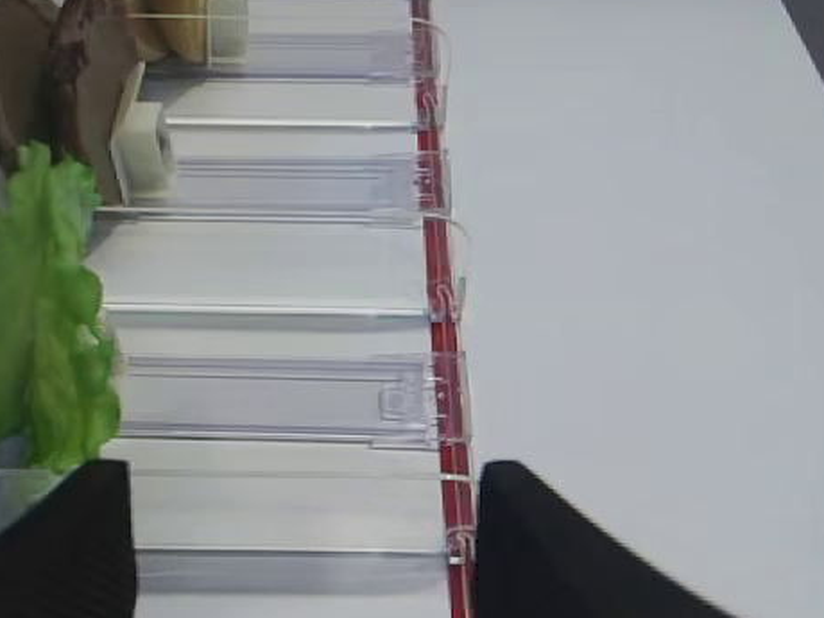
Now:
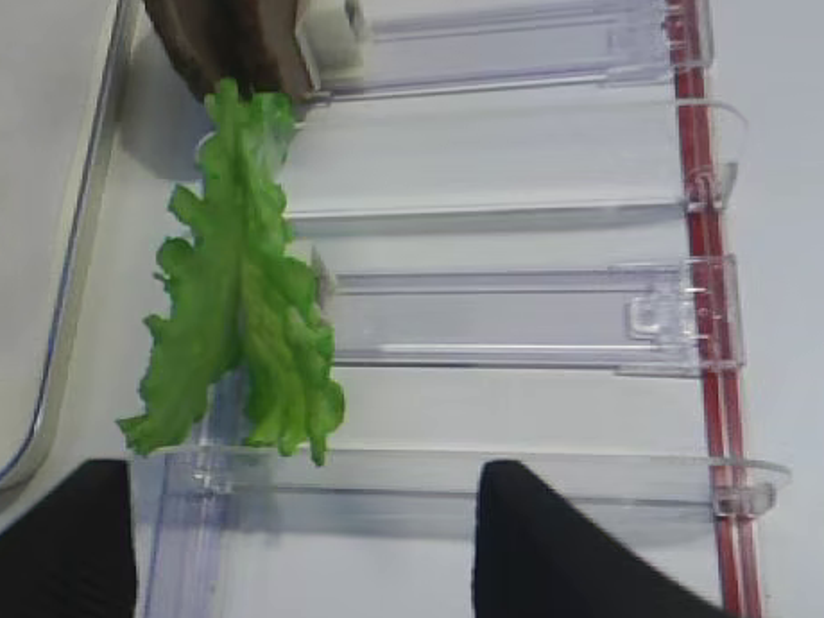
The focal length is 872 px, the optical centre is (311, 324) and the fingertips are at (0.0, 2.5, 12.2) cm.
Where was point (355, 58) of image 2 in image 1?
[162, 181]
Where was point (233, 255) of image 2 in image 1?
[29, 292]
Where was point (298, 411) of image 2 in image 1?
[74, 431]
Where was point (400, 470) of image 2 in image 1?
[176, 530]
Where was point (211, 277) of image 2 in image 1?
[6, 286]
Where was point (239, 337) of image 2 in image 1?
[26, 397]
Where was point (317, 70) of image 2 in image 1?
[128, 187]
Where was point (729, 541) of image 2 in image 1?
[460, 587]
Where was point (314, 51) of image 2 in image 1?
[125, 167]
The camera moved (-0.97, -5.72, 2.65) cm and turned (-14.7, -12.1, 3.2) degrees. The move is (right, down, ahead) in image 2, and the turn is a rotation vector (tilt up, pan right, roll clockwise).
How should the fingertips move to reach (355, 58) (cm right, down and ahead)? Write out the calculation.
Same point in image 1: (162, 181)
Lens distortion: small
Without the rotation = (162, 181) rotated by (14.7, 12.1, -3.2) degrees = (329, -57)
Shift in y = -57 - 58 = -115 px
Pixels from centre = -57 - 324 = -381 px
Depth = (focal length * move down - pixels from centre * move ahead) / shift = (872 * (-5.72) - (-381) * 2.65) / (-115) = (-4987.84 - (-1009.65)) / (-115) = -3978.19 / (-115) = 34.6 cm
Right of the camera = (x - centre x) * depth / focal length = (355 - 311) * 34.6 / 872 = 1.7 cm
Down from the camera = (y - centre y) * depth / focal length = (58 - 324) * 34.6 / 872 = -10.6 cm
Offset = (right, down, depth) - fingertips = (1.7, -10.6, 34.6) - (0.0, 2.5, 12.2) = (1.7, -13.1, 22.4) cm
Between the fingers? no
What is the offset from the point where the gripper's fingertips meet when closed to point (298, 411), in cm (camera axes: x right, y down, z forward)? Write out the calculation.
Same point in image 1: (74, 431)
Lens distortion: small
Without the rotation = (74, 431) rotated by (14.7, 12.1, -3.2) degrees = (264, 213)
Shift in y = 213 - 411 = -198 px
Pixels from centre = 213 - 324 = -111 px
Depth = (focal length * move down - pixels from centre * move ahead) / shift = (872 * (-5.72) - (-111) * 2.65) / (-198) = (-4987.84 - (-294.15)) / (-198) = -4693.69 / (-198) = 23.7 cm
Right of the camera = (x - centre x) * depth / focal length = (298 - 311) * 23.7 / 872 = -0.4 cm
Down from the camera = (y - centre y) * depth / focal length = (411 - 324) * 23.7 / 872 = 2.4 cm
Offset = (right, down, depth) - fingertips = (-0.4, 2.4, 23.7) - (0.0, 2.5, 12.2) = (-0.4, -0.1, 11.5) cm
Between the fingers? no
